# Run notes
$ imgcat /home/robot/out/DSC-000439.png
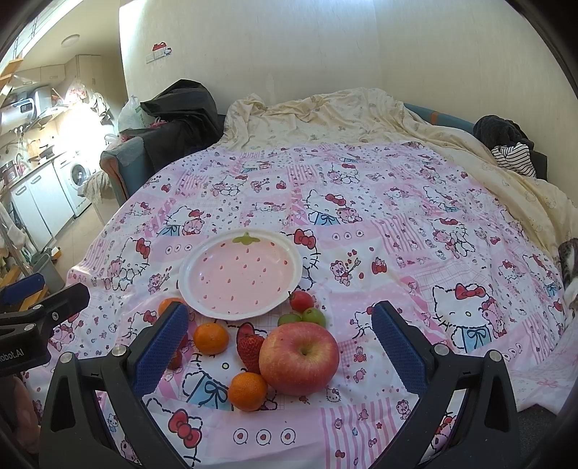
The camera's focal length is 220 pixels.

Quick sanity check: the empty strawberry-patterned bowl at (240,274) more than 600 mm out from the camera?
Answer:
nope
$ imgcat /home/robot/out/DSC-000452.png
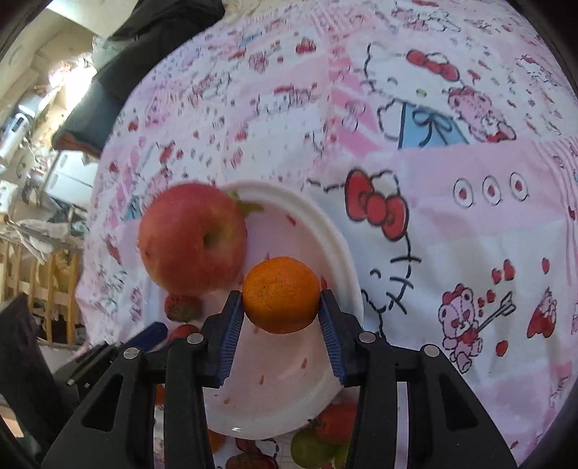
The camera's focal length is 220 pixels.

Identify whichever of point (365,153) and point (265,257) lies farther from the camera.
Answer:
point (265,257)
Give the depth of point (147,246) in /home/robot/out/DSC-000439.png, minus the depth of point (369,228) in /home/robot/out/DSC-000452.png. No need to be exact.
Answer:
269 mm
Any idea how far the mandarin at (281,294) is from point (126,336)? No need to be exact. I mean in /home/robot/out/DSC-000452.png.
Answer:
243 mm
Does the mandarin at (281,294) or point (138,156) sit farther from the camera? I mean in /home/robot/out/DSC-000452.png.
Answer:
point (138,156)
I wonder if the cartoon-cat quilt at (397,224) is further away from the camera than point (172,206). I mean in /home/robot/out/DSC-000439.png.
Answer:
nope
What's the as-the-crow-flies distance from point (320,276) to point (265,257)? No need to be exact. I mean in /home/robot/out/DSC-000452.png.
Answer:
48 mm
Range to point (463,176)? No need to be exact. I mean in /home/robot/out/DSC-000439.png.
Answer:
546 mm
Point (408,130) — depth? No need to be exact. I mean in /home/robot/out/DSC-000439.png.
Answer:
964 mm
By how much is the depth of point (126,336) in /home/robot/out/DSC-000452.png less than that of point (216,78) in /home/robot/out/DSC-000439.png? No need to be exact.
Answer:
1021 mm
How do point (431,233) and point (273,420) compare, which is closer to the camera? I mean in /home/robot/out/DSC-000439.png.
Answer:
point (273,420)
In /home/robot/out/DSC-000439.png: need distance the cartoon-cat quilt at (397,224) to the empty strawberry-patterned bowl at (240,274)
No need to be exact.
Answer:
307 mm
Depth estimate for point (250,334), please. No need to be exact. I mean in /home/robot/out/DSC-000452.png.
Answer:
157 mm
